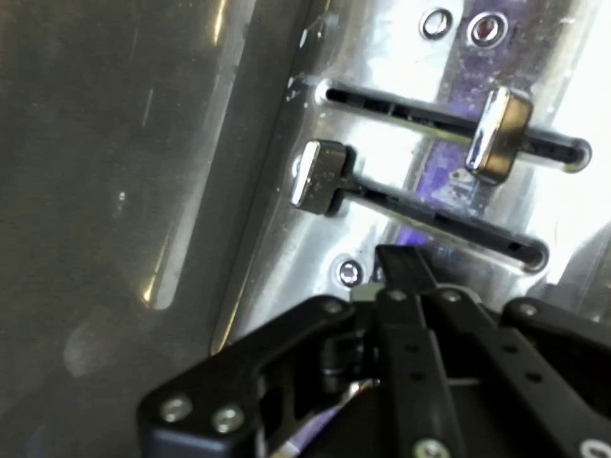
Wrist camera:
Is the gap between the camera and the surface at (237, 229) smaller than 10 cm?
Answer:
No.
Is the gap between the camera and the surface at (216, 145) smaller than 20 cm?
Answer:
No.
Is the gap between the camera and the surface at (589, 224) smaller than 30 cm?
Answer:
Yes.
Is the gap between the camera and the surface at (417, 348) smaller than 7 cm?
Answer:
No.
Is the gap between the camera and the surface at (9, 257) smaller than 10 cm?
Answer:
No.
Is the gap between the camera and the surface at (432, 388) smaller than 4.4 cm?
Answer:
No.
